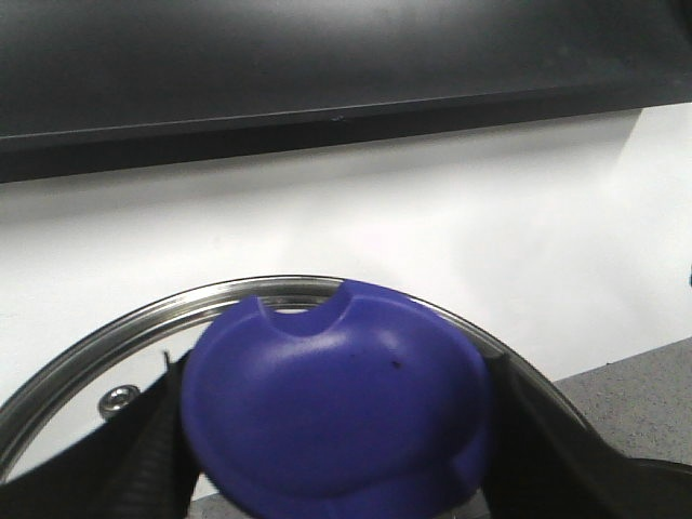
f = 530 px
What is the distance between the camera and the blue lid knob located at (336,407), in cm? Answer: 9.6
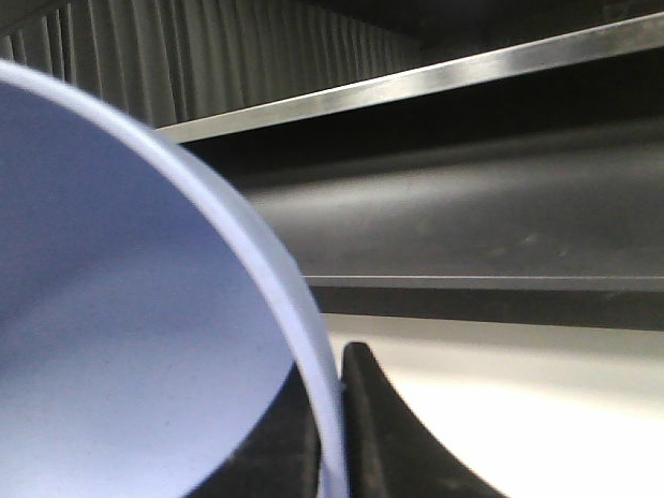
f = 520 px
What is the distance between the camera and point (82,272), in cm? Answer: 14.6
